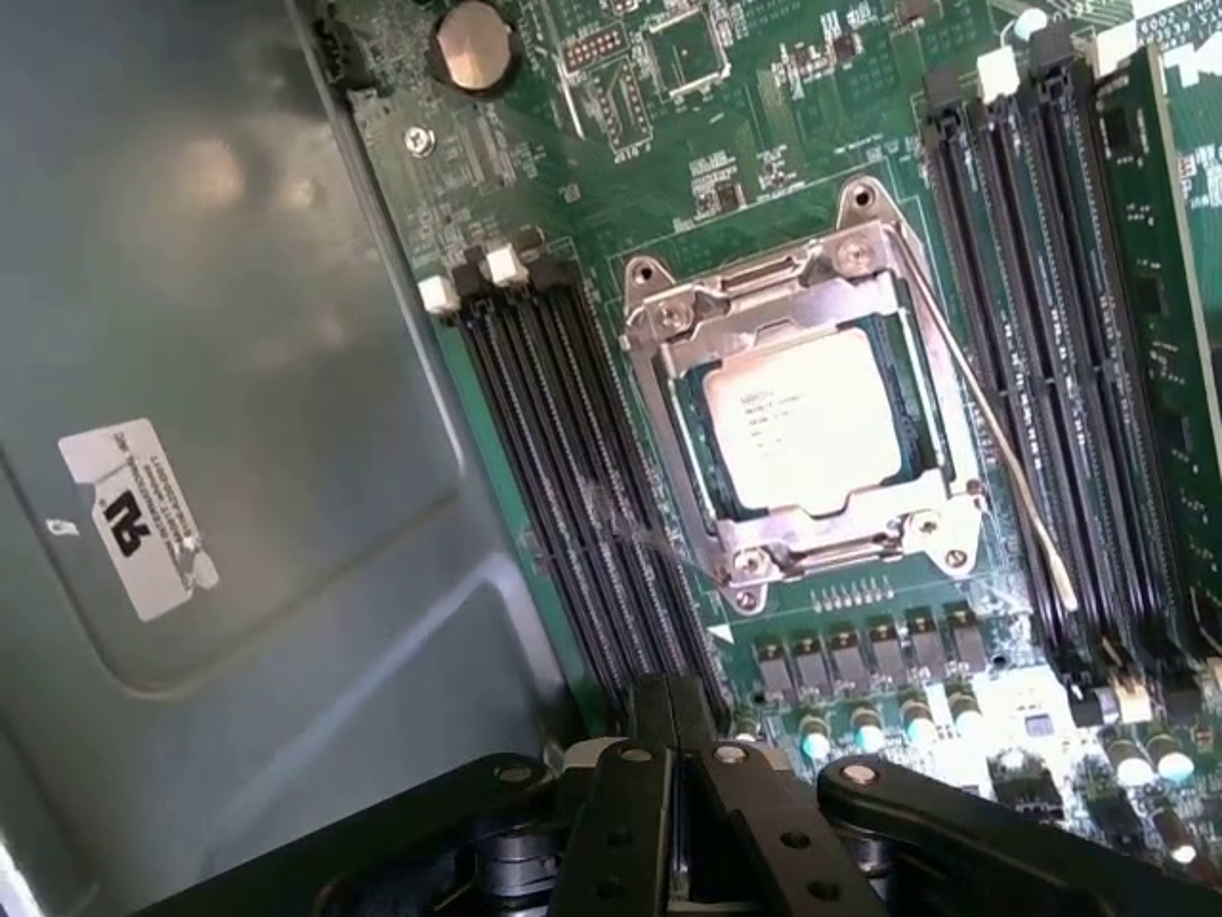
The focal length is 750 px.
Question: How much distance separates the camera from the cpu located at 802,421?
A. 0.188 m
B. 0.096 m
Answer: A

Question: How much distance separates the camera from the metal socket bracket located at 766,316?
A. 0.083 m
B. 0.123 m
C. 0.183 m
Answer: C

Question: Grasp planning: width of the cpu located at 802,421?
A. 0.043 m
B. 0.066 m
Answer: A

